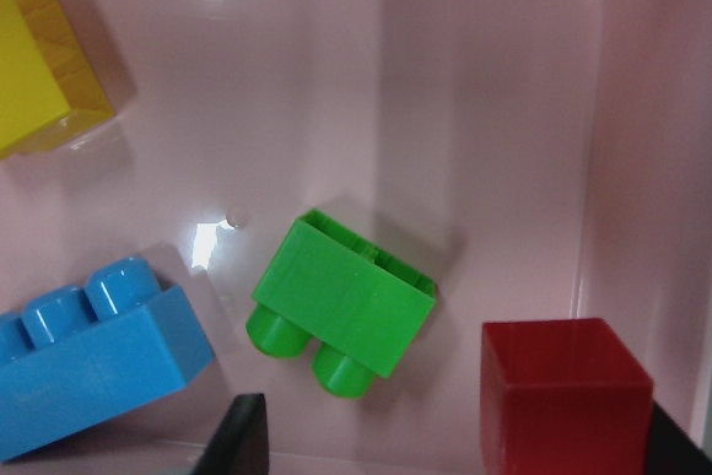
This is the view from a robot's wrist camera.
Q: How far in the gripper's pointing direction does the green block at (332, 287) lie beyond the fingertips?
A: 6.6 centimeters.
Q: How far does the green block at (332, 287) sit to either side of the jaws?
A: 3.7 centimeters to the left.
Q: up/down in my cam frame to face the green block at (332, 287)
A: Up.
